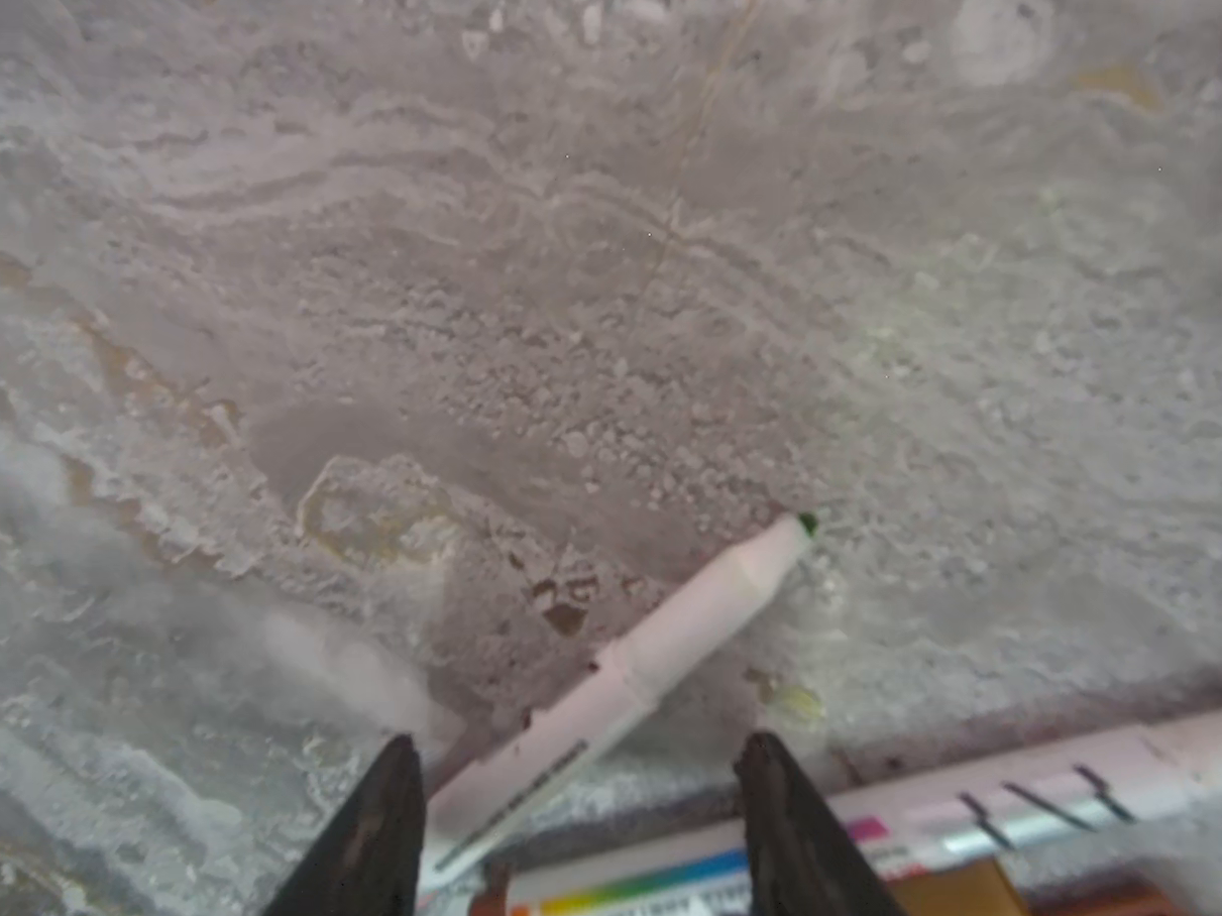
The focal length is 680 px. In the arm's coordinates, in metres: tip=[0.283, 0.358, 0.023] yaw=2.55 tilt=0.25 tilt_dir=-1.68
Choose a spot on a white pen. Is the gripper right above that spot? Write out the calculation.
White pen: pixel (502, 787)
Spot straight below the gripper: (576, 736)
Offset right in the image ≈ -0.012 m
Offset up in the image ≈ -0.009 m
Image right, in the arm's axes = (cos(yaw), sin(yaw)) = (cos(2.55), sin(2.55)) = (-0.830, 0.558)
Image up, in the arm's axes = (-sin(yaw), cos(yaw)) = (-0.558, -0.830)
Move = offset right × image right + offset up × image up = -0.012 × (-0.830, 0.558) + (-0.009) × (-0.558, -0.830) = (0.015, 0.001) m
Goal = tip + move = (0.283, 0.358) + (0.015, 0.001) = (0.298, 0.359) m
Distance to move = √(0.015² + 0.001²) = 0.015 m
Lined up (within 0.02 m)? 0.015 < 0.02, so yes
